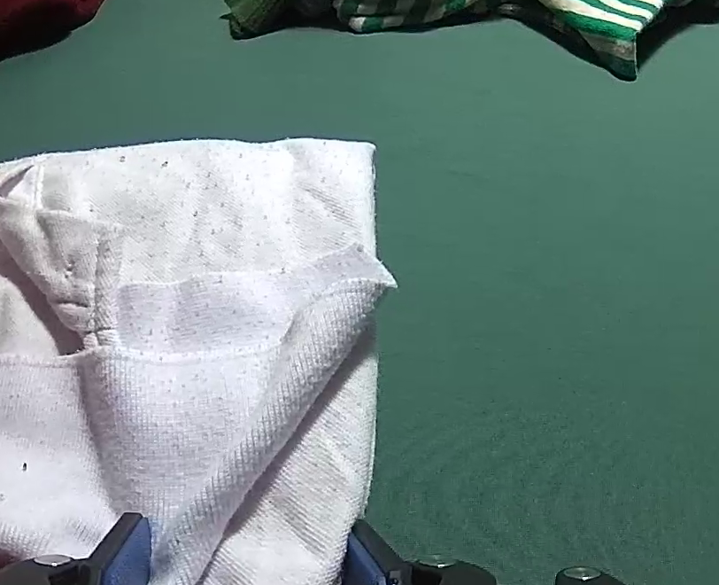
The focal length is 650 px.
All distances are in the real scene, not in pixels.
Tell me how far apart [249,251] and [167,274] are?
0.087 ft

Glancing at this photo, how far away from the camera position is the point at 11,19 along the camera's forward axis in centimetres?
42.2

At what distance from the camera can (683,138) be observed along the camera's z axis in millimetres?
277

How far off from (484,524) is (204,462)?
0.076m

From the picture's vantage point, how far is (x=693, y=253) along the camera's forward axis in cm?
22.9

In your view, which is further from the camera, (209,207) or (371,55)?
(371,55)

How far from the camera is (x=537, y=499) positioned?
0.172 metres

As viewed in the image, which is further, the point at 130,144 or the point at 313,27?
the point at 313,27

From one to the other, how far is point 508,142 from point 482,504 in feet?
0.550

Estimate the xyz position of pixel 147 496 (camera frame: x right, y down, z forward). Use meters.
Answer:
(-0.051, 0.050, 0.151)

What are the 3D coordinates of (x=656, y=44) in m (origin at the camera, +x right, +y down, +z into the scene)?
(0.176, -0.145, 0.338)

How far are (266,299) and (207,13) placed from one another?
0.316 meters

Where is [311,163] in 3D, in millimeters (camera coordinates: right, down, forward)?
(-16, -46, 235)

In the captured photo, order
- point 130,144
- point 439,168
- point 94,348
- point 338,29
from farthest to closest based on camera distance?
point 338,29 → point 130,144 → point 439,168 → point 94,348

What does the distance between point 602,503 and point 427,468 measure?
2.03 inches

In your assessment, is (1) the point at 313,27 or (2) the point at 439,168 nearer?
(2) the point at 439,168

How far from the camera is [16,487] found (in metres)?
0.156

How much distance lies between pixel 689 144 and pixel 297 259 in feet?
0.644

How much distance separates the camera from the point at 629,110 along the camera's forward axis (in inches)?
11.60

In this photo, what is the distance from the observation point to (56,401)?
17.6 centimetres

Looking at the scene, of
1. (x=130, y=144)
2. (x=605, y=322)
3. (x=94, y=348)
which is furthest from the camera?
(x=130, y=144)

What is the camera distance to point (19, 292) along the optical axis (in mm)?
199

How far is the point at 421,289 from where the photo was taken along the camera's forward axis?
22.8 cm
